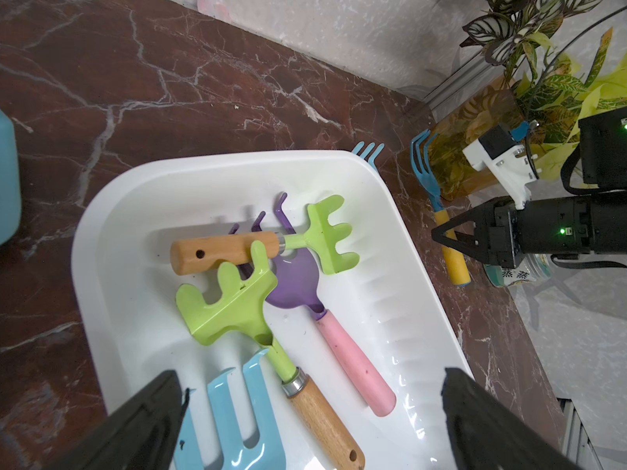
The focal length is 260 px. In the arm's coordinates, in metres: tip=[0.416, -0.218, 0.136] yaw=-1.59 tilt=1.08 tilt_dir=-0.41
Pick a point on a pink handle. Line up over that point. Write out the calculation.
Pink handle: at (355, 366)
Spot straight below the gripper: (211, 382)
Offset right in the image ≈ 0.123 m
Offset up in the image ≈ 0.011 m
Image right, in the arm's axes = (cos(yaw), sin(yaw)) = (cos(-1.59), sin(-1.59)) = (-0.019, -1.000)
Image up, in the arm's axes = (-sin(yaw), cos(yaw)) = (1.000, -0.019)
Move = offset right * image right + offset up * image up = 0.123 * (-0.019, -1.000) + 0.011 * (1.000, -0.019) = (0.009, -0.123) m
Target = tip + move = (0.416, -0.218) + (0.009, -0.123) = (0.425, -0.341) m
Length of the move = sqrt(0.009^2 + (-0.123)^2) = 0.123 m
Lined up already (within 0.02 m)? 0.123 >= 0.02, so no
